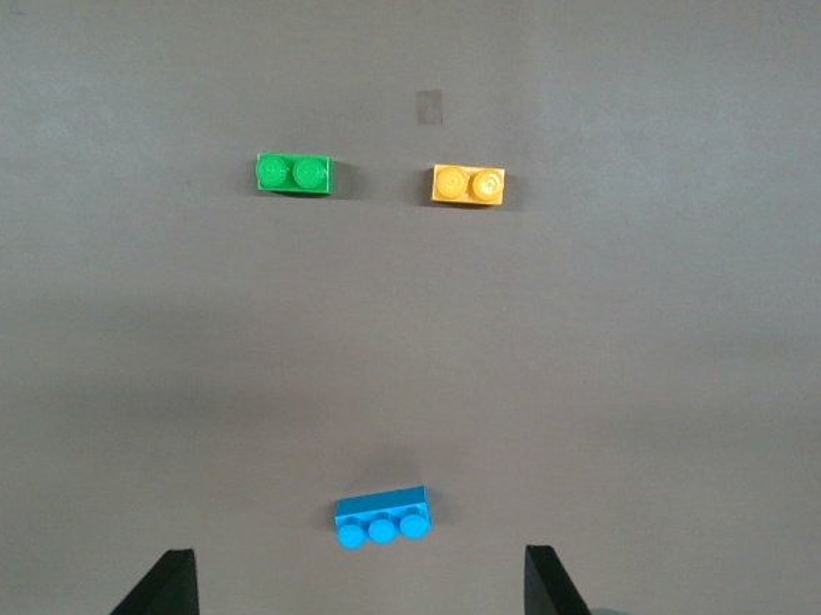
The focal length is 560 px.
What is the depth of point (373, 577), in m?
0.615
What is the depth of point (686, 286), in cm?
54.4
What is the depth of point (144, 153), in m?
0.513
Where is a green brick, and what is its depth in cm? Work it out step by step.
Pixel: (281, 171)
Edge pixels: (255, 170), (332, 176)
Size in the image = √((332 - 255)² + (176 - 170)²) = 77 px
Physical size ≈ 6.5 cm
Depth = focal length · physical size / size in the image = 560 · 6.5 / 77 = 47.3 cm
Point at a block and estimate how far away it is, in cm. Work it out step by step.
Pixel: (380, 517)
Edge pixels: (335, 526), (428, 510)
Size in the image = √((428 - 335)² + (526 - 510)²) = 94 px
Physical size ≈ 9.5 cm
Depth = focal length · physical size / size in the image = 560 · 9.5 / 94 = 56.6 cm
